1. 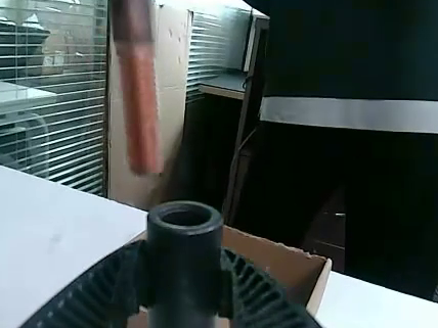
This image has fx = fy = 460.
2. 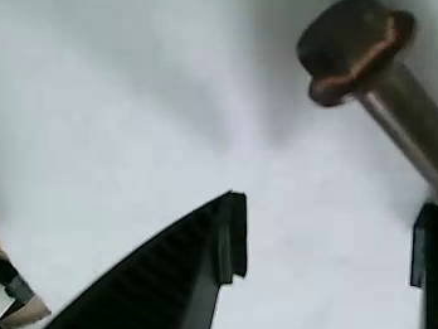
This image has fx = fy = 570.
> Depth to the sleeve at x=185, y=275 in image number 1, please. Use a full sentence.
The estimated depth of the sleeve at x=185, y=275 in image number 1 from the camera is 4.8 inches.
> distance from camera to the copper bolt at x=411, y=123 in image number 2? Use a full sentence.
The distance between the camera and the copper bolt at x=411, y=123 in image number 2 comes out to 4.1 inches.
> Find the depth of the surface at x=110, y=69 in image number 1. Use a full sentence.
The surface at x=110, y=69 in image number 1 lies at roughly 42.4 inches from the camera.
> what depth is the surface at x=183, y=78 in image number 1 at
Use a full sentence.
The camera sees the surface at x=183, y=78 in image number 1 at a depth of 55.3 inches.
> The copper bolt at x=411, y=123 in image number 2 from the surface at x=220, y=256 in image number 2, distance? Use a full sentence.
In the real scene, the copper bolt at x=411, y=123 in image number 2 and the surface at x=220, y=256 in image number 2 are separated by 2.0 inches, point to point.
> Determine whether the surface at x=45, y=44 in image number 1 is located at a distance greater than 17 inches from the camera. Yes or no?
yes
